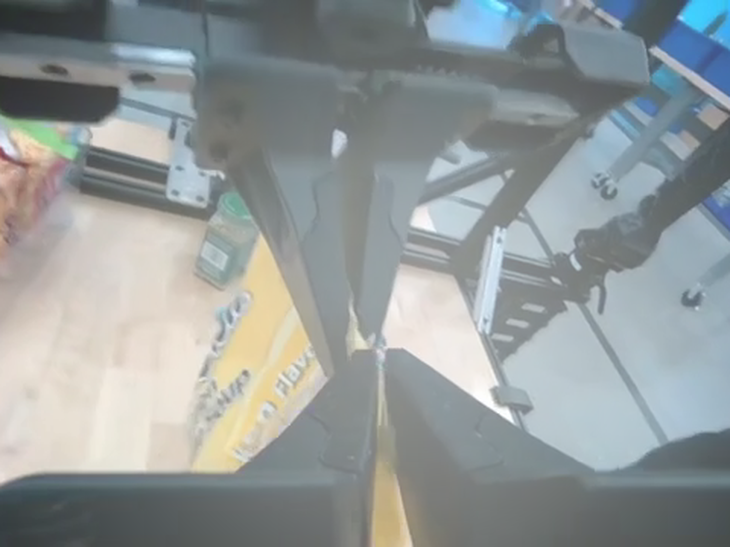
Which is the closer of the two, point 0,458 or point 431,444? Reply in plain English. Should be point 431,444.
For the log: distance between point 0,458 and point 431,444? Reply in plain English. I get 403 millimetres.
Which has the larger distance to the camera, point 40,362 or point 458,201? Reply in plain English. Point 458,201 is further.
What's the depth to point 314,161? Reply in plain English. Around 124 millimetres.
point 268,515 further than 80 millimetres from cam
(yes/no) No
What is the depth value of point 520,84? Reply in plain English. About 152 millimetres.
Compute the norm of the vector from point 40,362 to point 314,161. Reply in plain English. Roughly 399 millimetres in a straight line.
